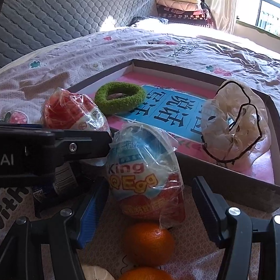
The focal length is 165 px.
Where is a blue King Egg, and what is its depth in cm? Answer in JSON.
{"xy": [144, 168], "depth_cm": 9.4}
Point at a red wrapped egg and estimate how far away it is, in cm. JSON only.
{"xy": [72, 112], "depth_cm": 11.0}
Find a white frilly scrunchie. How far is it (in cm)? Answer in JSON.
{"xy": [233, 125], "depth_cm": 16.7}
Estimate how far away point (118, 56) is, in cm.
39.7
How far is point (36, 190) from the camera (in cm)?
11.1
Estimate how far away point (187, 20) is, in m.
1.474
